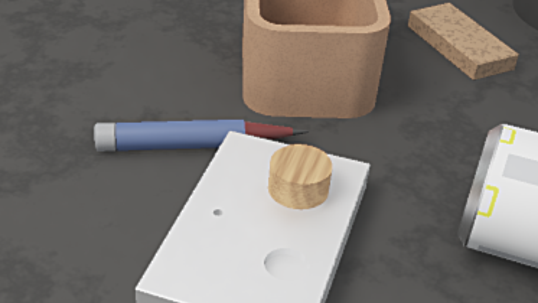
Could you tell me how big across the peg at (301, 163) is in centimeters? 2.7 cm
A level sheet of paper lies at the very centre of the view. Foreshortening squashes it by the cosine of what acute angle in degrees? 52°
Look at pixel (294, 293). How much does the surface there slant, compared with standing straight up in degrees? 90°
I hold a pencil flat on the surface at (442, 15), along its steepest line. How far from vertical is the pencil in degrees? 90°
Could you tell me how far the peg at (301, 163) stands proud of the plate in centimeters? 1.4 cm
